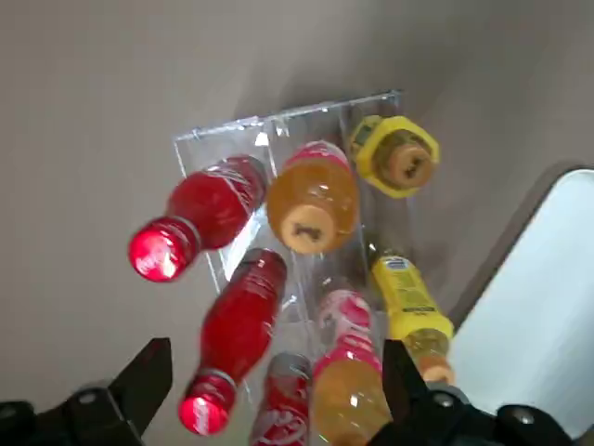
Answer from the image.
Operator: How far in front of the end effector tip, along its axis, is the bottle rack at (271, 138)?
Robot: approx. 33.4 cm
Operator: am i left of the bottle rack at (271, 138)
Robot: no
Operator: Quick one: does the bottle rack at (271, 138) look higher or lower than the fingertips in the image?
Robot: higher
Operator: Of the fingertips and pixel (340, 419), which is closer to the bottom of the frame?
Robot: pixel (340, 419)
